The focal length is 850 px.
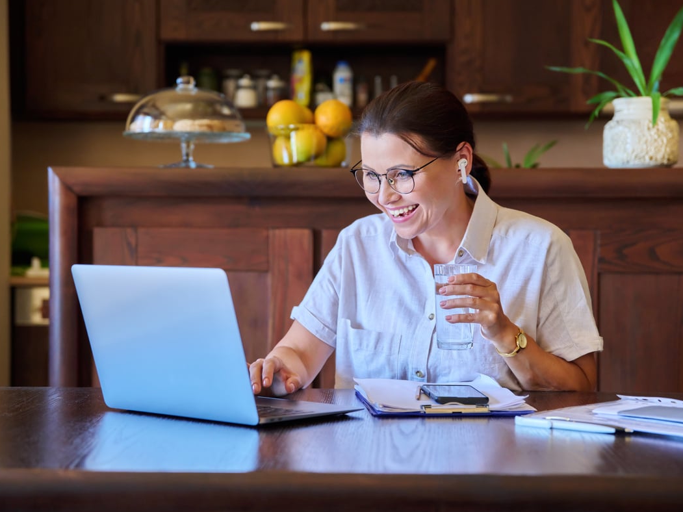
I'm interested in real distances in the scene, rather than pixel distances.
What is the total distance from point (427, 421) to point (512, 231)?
2.14 feet

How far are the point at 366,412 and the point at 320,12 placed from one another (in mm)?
2288

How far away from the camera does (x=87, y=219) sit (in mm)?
2223

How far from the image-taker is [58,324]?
2.16 meters

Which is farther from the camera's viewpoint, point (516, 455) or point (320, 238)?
point (320, 238)

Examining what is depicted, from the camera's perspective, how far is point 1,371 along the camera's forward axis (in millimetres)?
2759

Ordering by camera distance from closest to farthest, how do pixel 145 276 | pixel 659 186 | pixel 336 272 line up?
pixel 145 276 < pixel 336 272 < pixel 659 186

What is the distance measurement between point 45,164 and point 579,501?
125 inches

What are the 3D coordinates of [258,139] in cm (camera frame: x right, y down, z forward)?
(-35, -49, 360)

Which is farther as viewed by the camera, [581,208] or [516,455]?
[581,208]

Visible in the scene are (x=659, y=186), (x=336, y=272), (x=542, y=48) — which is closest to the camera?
(x=336, y=272)

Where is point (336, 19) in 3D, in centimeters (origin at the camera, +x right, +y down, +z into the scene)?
(-2, -88, 315)

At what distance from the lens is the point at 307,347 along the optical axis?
5.52ft

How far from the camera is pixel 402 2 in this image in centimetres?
314

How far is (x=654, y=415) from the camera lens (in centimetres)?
107

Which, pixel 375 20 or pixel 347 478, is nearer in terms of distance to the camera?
pixel 347 478

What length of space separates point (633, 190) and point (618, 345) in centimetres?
39

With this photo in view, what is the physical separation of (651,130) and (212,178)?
1102 millimetres

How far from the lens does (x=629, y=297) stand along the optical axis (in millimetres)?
2117

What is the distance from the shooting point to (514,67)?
10.3 ft

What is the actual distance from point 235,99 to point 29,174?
0.94m

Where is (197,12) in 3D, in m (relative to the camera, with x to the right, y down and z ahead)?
(-0.54, -0.91, 3.16)

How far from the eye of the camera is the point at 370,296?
1.71m
